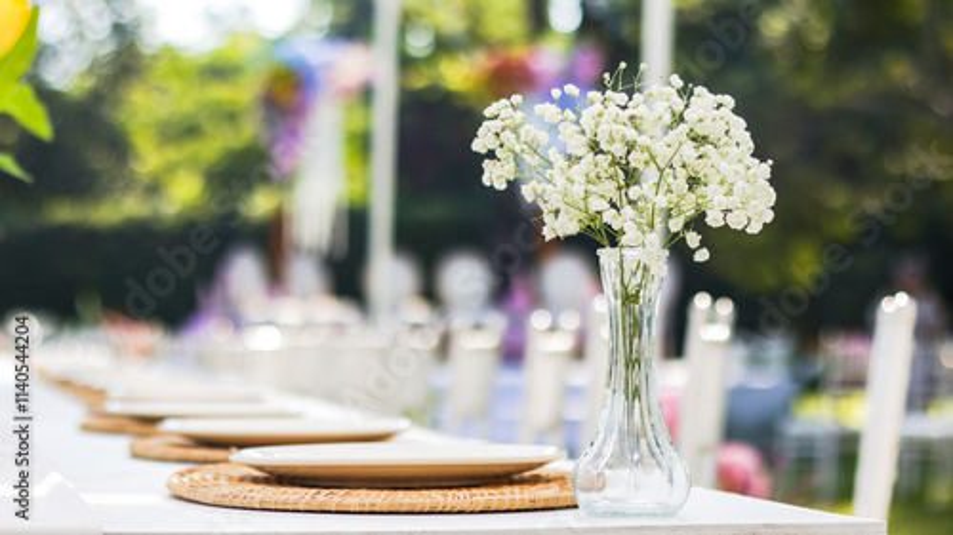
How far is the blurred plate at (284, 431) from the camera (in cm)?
189.2
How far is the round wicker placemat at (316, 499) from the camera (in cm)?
136.5
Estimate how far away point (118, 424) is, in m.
2.39
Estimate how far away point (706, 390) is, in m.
2.62
